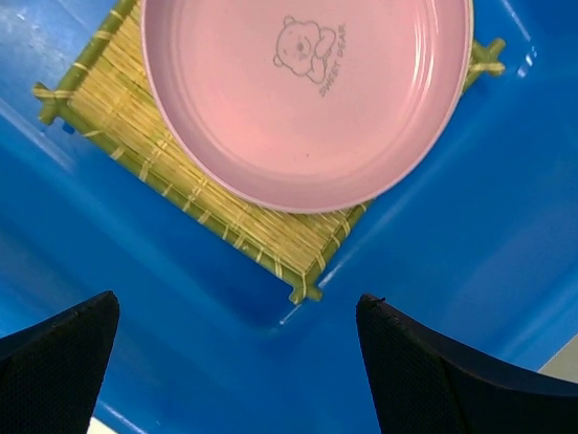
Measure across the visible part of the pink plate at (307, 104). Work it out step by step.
True size: about 18.4 cm
Opposite edges: (159, 106), (454, 106)
Size in the image = 454 - 159 = 295 px
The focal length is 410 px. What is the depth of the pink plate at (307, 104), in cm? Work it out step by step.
Distance = focal length * true size / size in the image = 410 * 18.4 / 295 = 25.6 cm
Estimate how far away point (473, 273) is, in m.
0.235
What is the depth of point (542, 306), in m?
0.193
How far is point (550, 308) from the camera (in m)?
0.191
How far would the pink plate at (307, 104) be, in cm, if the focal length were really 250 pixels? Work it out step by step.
Distance = focal length * true size / size in the image = 250 * 18.4 / 295 = 15.6 cm
